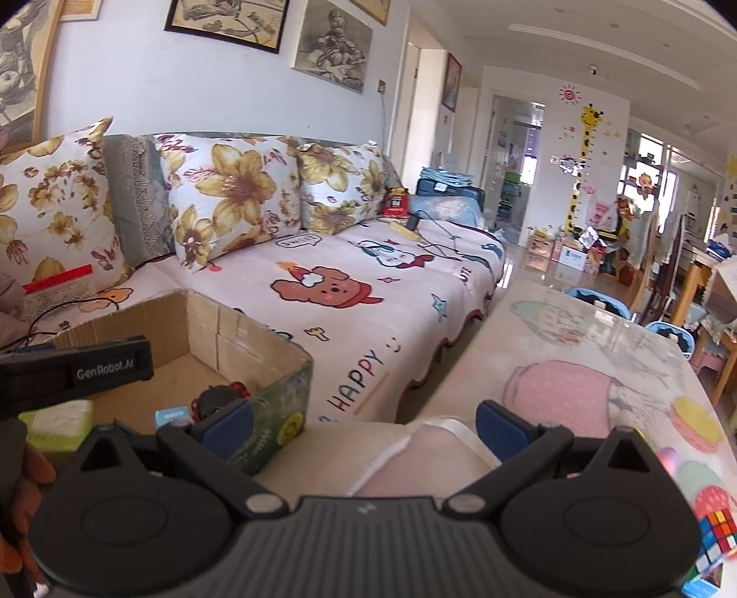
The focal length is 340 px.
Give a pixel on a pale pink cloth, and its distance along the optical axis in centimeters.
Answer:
[415, 459], 29.4 centimeters

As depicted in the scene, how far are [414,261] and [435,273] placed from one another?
139 mm

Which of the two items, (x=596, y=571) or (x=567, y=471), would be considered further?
(x=567, y=471)

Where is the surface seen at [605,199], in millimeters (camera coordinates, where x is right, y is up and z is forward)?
(2566, 1322, 2832)

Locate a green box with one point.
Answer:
(55, 425)

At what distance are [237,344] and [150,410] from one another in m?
0.121

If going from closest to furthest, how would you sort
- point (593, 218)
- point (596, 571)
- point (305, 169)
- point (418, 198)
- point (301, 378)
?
1. point (596, 571)
2. point (301, 378)
3. point (305, 169)
4. point (418, 198)
5. point (593, 218)

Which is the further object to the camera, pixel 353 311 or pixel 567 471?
pixel 353 311

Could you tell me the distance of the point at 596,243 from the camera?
2.955 meters

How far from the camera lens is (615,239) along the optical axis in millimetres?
2802

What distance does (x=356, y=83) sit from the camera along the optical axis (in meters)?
1.413

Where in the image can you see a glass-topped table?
(576, 350)

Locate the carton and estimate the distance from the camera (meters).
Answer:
(257, 340), 0.328 meters

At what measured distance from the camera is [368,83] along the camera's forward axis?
148.5 centimetres

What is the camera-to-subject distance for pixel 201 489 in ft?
0.183

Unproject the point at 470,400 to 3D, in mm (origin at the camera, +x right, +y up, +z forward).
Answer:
(123, -92, 386)

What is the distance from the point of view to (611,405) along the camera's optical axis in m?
0.397

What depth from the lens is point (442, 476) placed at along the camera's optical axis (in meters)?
0.279

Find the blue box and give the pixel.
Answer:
(172, 416)

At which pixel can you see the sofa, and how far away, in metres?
(368, 284), 0.892 metres

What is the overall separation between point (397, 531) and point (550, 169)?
394.7 cm

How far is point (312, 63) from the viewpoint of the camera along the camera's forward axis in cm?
113.0

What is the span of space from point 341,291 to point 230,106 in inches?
31.10
